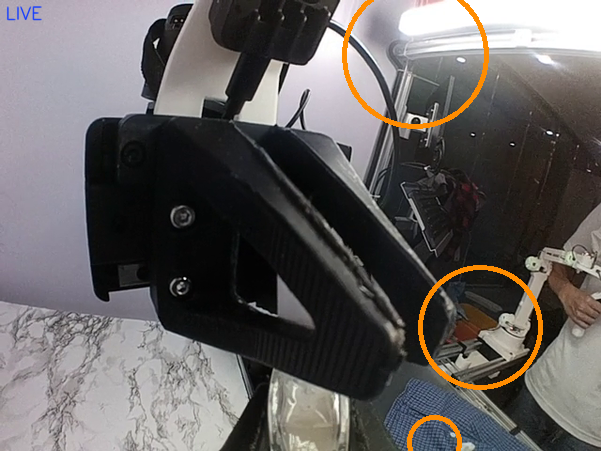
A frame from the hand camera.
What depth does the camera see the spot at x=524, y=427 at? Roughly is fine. approx. 55 centimetres
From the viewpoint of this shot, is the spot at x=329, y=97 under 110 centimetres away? yes
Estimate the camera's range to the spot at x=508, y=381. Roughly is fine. approx. 75 centimetres
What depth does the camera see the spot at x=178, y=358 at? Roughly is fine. approx. 56 centimetres
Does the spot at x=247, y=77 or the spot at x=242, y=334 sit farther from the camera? the spot at x=247, y=77
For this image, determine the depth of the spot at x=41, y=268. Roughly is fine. approx. 55 centimetres
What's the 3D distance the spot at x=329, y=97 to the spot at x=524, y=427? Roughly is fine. approx. 92 centimetres
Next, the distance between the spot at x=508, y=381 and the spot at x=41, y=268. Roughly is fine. approx. 129 centimetres
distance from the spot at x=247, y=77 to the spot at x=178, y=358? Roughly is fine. approx. 60 centimetres
